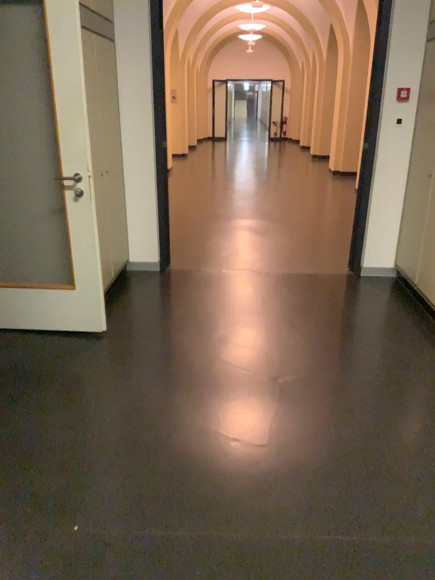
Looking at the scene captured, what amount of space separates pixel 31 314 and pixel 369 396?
210 centimetres

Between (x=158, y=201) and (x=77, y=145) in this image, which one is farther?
(x=158, y=201)

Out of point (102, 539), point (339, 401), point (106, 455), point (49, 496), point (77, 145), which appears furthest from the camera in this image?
point (77, 145)

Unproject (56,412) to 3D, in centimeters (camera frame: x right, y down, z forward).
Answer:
(-77, 62, 233)

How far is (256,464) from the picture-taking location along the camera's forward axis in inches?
79.3

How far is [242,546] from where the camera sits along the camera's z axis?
1646 millimetres

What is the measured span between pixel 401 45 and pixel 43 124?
2.67 metres

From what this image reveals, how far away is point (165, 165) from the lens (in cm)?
406

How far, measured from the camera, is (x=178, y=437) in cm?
218

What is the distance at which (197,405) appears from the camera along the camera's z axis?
2.40 meters

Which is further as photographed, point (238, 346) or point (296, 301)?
point (296, 301)

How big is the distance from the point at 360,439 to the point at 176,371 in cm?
104

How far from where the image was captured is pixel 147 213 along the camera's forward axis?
4.17m

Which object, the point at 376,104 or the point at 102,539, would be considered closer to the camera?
the point at 102,539

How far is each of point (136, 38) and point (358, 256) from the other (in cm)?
258

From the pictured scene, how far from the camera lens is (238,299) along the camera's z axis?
369 centimetres

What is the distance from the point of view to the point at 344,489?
1891 millimetres

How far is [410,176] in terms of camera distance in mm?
3902

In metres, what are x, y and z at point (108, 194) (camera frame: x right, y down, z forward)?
(-0.88, -0.73, 3.96)

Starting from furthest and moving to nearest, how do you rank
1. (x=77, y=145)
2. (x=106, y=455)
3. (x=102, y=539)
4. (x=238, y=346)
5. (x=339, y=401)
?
(x=238, y=346)
(x=77, y=145)
(x=339, y=401)
(x=106, y=455)
(x=102, y=539)

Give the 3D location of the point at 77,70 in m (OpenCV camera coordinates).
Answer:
(-0.73, -1.12, 2.54)

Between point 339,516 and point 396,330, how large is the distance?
5.56ft

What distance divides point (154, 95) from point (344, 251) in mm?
2295
